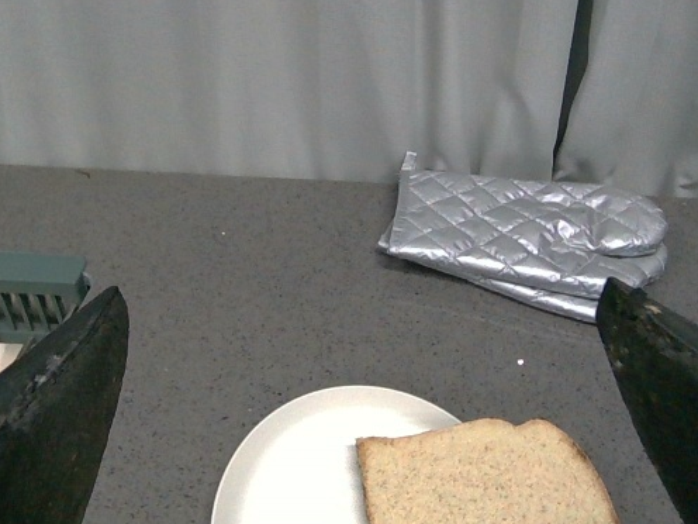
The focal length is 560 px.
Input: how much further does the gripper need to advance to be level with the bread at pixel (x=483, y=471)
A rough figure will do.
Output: approx. 0.13 m
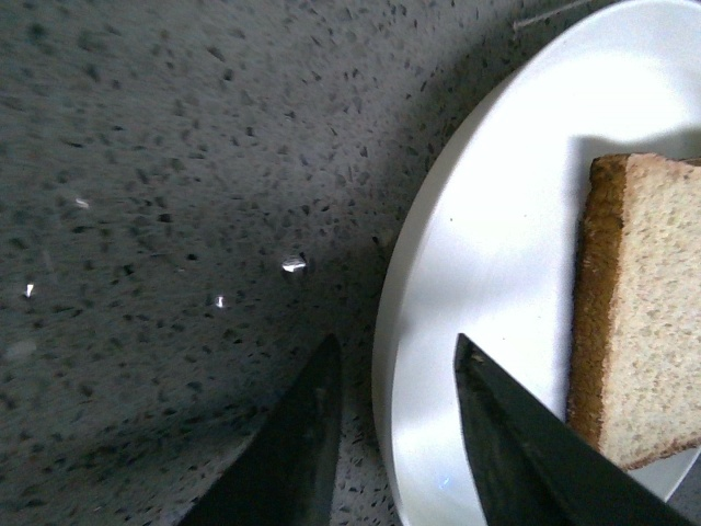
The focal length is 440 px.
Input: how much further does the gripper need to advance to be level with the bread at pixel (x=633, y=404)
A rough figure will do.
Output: approx. 0.03 m
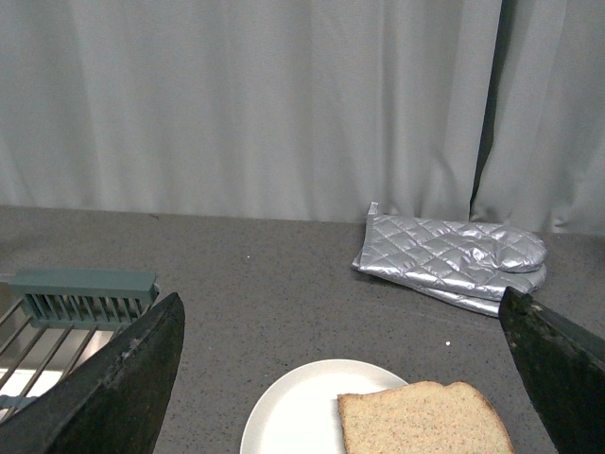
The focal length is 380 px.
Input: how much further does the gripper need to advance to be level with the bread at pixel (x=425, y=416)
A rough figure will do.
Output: approx. 0.13 m
